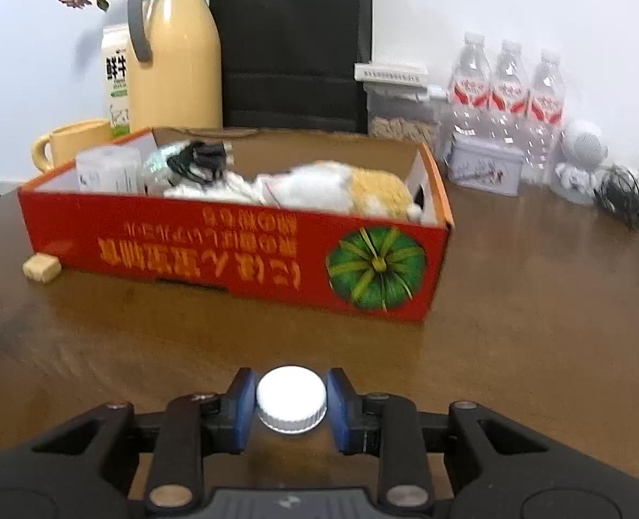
From where the picture was taken, pixel (391,417) is about 9 centimeters away.
Looking through the camera, pixel (93,227) is about 26 centimeters away.
The distance from the camera to pixel (69,472) is 5 centimeters.
The real-world distance between pixel (93,227) and pixel (631,292) is approximately 48 centimeters.
Pixel (488,99) lies at roughly 55 centimeters from the camera.
The distance of pixel (119,308) from pixel (418,20) is about 61 centimeters.
From the lens, pixel (119,308) is about 25 centimeters away.
Pixel (418,20) has a depth from the camera of 56 centimeters.
